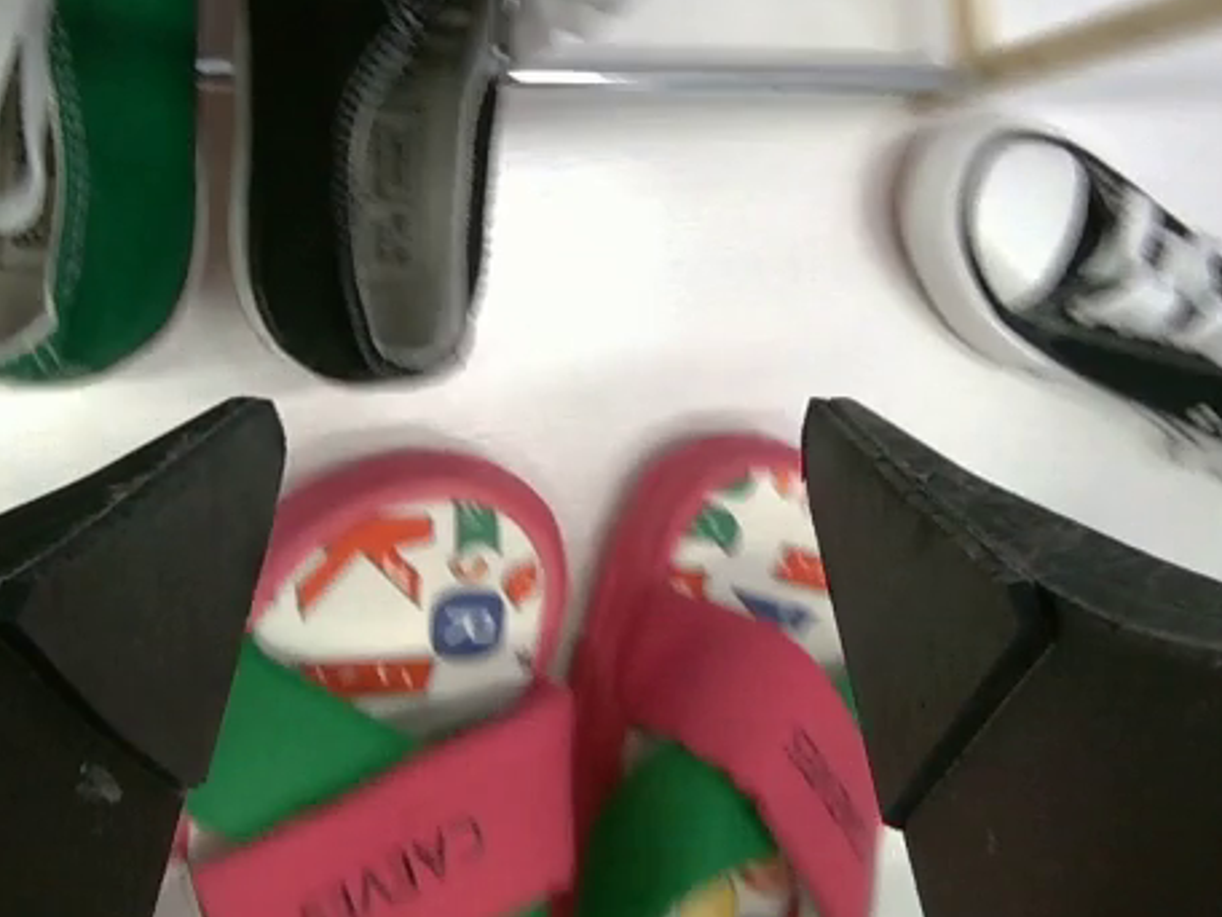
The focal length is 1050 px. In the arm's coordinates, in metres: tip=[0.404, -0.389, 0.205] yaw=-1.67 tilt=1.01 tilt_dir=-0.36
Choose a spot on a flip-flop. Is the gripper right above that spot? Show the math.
Flip-flop: pixel (387, 792)
Where the gripper would land: (329, 396)
Gap right in the picture ~ 0.005 m
Gap up in the picture ~ -0.096 m
Picture right, in the arm's axes = (cos(yaw), sin(yaw)) = (cos(-1.67), sin(-1.67)) = (-0.099, -0.995)
Picture up, in the arm's axes = (-sin(yaw), cos(yaw)) = (0.995, -0.099)
Move = gap right * picture right + gap up * picture up = 0.005 * (-0.099, -0.995) + (-0.096) * (0.995, -0.099) = (-0.096, 0.005) m
New position = tip + move = (0.404, -0.389) + (-0.096, 0.005) = (0.308, -0.384) m
Distance to move = sqrt((-0.096)**2 + 0.005**2) = 0.096 m
Lined up (within 0.02 m)? 0.096 >= 0.02, so no
